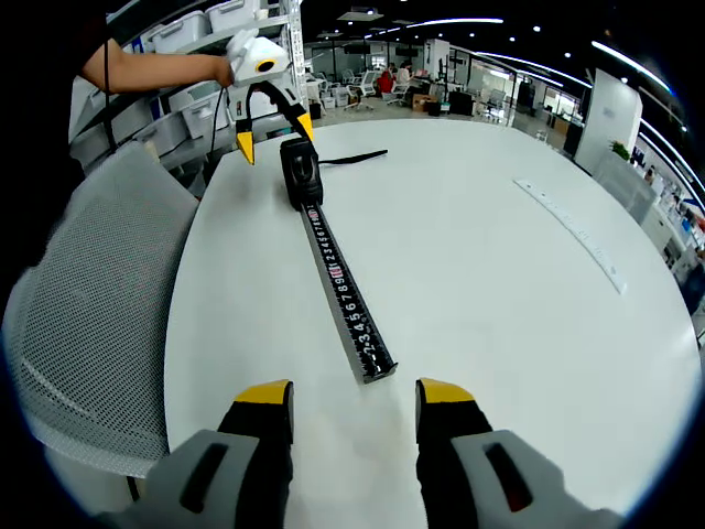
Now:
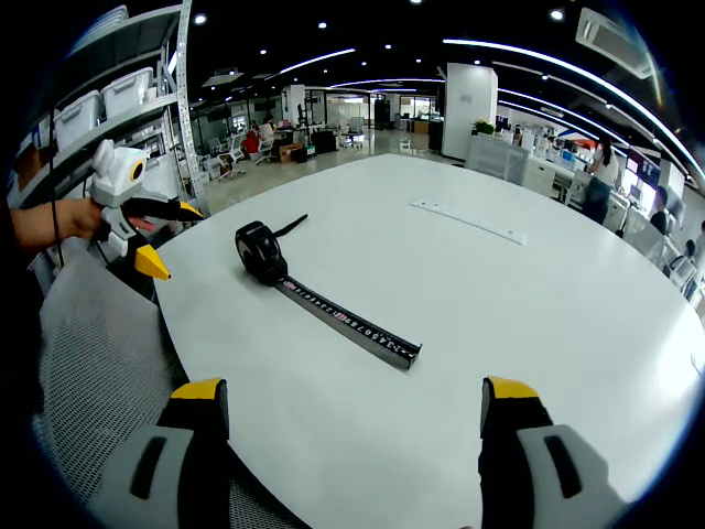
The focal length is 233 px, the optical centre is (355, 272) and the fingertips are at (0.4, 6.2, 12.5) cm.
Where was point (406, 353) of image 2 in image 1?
[376, 362]
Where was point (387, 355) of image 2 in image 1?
[353, 350]
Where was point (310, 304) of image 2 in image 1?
[316, 243]
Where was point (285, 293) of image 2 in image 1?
[304, 223]
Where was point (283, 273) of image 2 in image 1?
[315, 201]
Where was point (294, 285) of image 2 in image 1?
[317, 217]
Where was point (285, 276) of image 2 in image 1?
[317, 204]
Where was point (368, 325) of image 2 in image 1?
[357, 298]
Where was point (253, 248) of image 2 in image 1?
[287, 163]
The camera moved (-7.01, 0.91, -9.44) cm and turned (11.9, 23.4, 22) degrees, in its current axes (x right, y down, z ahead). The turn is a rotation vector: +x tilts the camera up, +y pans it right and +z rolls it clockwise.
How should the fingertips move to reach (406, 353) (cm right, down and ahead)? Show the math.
In image 1: (376, 362)
Lens distortion: small
Corrected for the turn = (376, 362) rotated by (-11.9, -23.4, -22) degrees = (325, 427)
Shift in x = 325 − 406 = -81 px
Pixels from centre = 325 − 355 = -30 px
Depth = (focal length × move right − pixels from centre × move ahead) / shift = (233 × (-7.01) − (-30) × (-9.44)) / (-81) = (-1633.33 − 283.2) / (-81) = -1916.53 / (-81) = 23.7 cm
Right of the camera ≈ 5.5 cm
Down from the camera ≈ 8.7 cm
Offset = (right, down, depth) − fingertips = (5.5, 8.7, 23.7) − (0.4, 6.2, 12.5) = (5.1, 2.5, 11.2) cm
Is that point where the fingertips would close? no
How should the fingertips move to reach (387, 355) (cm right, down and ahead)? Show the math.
In image 1: (353, 350)
Lens distortion: small
Corrected for the turn = (353, 350) rotated by (-11.9, -23.4, -22) degrees = (295, 430)
Shift in x = 295 − 387 = -92 px
Pixels from centre = 295 − 355 = -60 px
Depth = (focal length × move right − pixels from centre × move ahead) / shift = (233 × (-7.01) − (-60) × (-9.44)) / (-92) = (-1633.33 − 566.4) / (-92) = -2199.73 / (-92) = 23.9 cm
Right of the camera ≈ 3.4 cm
Down from the camera ≈ 9.0 cm
Offset = (right, down, depth) − fingertips = (3.4, 9.0, 23.9) − (0.4, 6.2, 12.5) = (3.0, 2.8, 11.4) cm
Is that point where the fingertips would close? no
